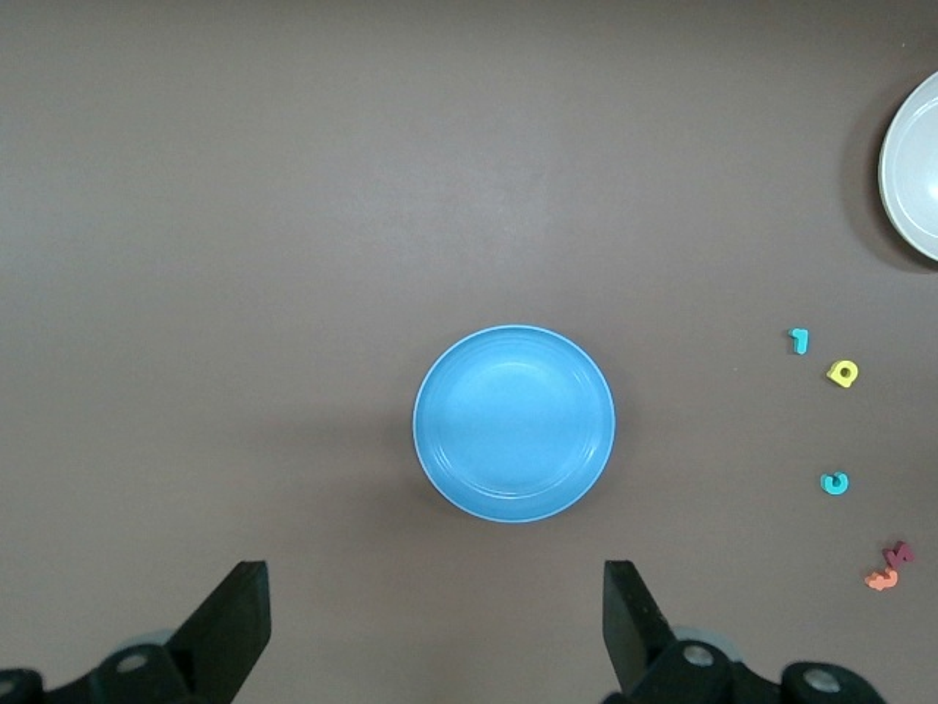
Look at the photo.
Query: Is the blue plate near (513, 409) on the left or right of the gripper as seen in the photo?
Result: right
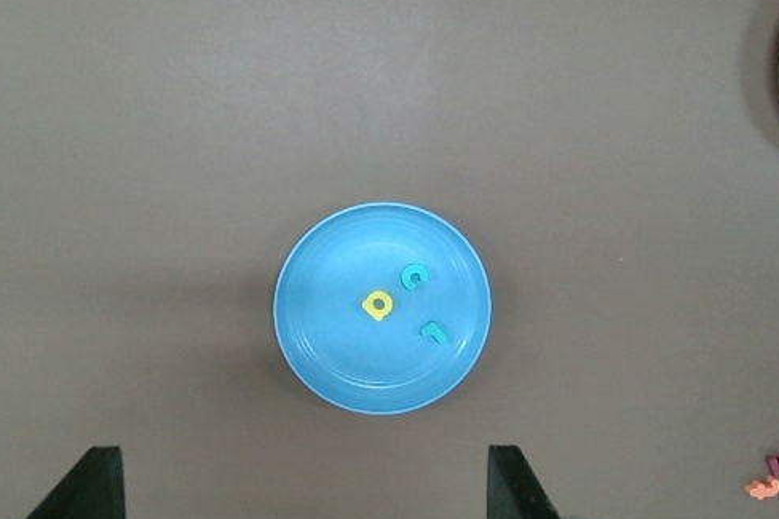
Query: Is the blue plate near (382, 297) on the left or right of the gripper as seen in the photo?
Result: right
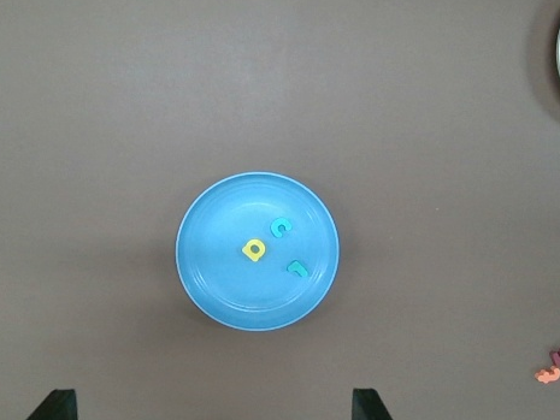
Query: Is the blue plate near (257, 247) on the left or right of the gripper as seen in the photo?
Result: right
